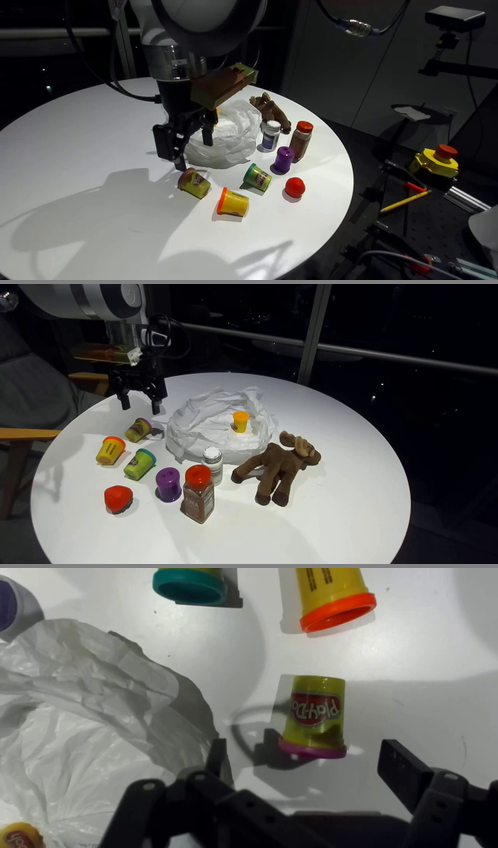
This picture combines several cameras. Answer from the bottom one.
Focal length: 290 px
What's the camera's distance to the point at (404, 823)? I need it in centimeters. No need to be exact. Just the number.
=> 9
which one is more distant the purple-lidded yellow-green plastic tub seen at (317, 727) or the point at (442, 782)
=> purple-lidded yellow-green plastic tub seen at (317, 727)
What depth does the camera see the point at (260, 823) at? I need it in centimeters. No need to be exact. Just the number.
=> 8
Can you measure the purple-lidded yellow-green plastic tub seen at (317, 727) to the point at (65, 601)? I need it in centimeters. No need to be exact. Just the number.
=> 22
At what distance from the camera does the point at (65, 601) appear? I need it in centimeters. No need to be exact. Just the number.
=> 23
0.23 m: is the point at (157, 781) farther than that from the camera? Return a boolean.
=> false
